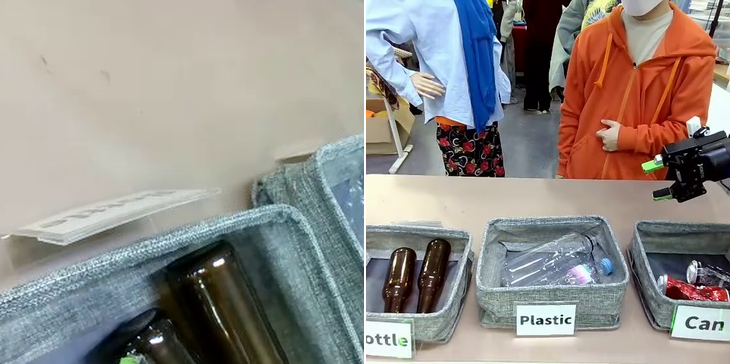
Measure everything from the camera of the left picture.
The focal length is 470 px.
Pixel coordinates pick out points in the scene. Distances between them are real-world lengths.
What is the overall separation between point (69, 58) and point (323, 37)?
47.8cm

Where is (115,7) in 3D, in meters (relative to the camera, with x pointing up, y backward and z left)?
(0.168, -0.436, 0.067)

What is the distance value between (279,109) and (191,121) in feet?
0.49

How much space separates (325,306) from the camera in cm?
35.4

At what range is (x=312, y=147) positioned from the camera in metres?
0.56

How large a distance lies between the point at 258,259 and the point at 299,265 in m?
0.03

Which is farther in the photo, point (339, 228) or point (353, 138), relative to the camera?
point (353, 138)

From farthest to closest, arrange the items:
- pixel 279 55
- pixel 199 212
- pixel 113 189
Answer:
1. pixel 279 55
2. pixel 199 212
3. pixel 113 189

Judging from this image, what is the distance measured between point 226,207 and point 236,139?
0.264 feet

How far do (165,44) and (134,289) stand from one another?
0.25 meters

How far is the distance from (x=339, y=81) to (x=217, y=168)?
1.137ft

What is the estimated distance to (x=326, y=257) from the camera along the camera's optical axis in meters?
0.38

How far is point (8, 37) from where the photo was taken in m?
0.35

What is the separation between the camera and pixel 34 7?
0.37m

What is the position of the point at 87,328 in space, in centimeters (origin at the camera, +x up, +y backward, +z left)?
(-9.3, -29.6, 6.4)

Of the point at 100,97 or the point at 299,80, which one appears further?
the point at 299,80

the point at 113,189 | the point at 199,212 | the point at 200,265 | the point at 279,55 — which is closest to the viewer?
the point at 200,265

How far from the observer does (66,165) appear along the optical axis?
34.1 centimetres

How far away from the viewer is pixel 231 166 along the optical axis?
0.46 m

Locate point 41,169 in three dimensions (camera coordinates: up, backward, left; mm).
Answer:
(10, -328, 100)

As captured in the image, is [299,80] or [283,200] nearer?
[283,200]

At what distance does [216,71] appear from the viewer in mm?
498

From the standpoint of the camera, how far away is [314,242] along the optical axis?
357 mm
